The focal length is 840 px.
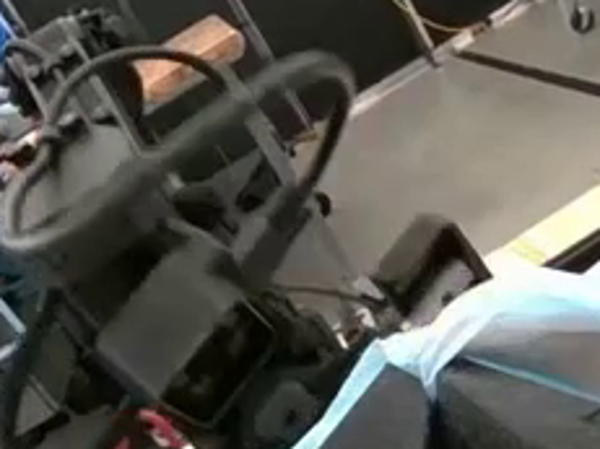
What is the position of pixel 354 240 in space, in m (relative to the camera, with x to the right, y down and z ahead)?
(0.221, 0.063, 3.331)

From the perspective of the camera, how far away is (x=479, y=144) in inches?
136.77

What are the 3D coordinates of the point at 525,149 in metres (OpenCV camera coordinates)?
(0.864, -0.286, 3.167)

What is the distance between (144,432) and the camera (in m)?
2.37

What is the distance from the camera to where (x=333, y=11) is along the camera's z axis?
4.50m

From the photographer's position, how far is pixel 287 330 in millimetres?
302

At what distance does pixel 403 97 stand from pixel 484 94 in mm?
770

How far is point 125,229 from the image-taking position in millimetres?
312

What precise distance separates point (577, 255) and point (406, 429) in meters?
0.72

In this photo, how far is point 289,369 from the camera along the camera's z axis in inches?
11.99

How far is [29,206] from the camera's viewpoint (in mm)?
336

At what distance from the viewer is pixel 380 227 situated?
3291mm

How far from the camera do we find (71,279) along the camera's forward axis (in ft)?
1.03

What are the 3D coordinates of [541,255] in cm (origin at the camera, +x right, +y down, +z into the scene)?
(23.8, 3.1, 81.4)
